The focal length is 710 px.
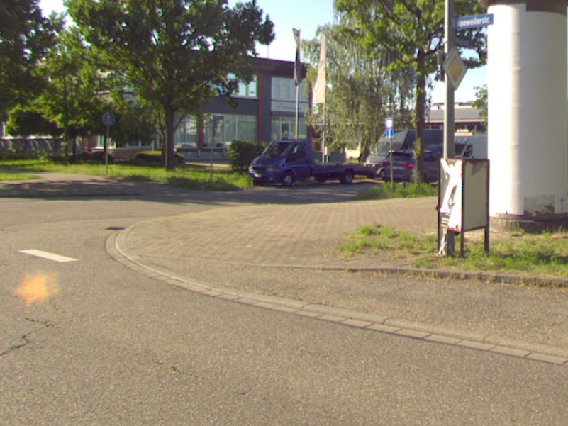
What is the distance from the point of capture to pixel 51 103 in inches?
1653

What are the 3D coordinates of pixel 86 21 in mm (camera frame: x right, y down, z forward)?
(-8644, -8260, 32127)

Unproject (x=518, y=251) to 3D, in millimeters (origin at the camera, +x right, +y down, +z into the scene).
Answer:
(3241, 544, 9572)

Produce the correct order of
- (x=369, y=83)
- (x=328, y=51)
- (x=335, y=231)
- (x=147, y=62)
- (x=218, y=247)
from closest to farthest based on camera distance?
(x=218, y=247), (x=335, y=231), (x=147, y=62), (x=369, y=83), (x=328, y=51)

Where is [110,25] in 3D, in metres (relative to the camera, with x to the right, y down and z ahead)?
(-7.51, -8.01, 31.64)

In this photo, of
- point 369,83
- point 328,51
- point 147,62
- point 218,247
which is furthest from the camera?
point 328,51

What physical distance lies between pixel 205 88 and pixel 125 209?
16714 mm

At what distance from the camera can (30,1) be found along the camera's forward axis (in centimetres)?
3024

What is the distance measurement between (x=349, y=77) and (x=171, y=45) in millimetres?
14252

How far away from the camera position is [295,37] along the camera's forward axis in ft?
132

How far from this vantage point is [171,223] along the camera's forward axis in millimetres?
16211

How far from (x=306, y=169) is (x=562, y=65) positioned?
21454 mm

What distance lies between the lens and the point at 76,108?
41042mm

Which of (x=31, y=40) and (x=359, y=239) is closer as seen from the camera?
(x=359, y=239)

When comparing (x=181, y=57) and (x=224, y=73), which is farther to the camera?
(x=224, y=73)

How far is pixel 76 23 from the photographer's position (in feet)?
104

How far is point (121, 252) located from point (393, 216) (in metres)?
6.36

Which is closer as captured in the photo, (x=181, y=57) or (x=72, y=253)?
(x=72, y=253)

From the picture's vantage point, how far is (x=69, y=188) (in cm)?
3105

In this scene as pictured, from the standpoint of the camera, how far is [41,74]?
115 ft

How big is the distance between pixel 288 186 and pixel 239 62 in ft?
22.8

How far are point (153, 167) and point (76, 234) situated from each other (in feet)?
93.3

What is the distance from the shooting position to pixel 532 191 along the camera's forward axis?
1096cm
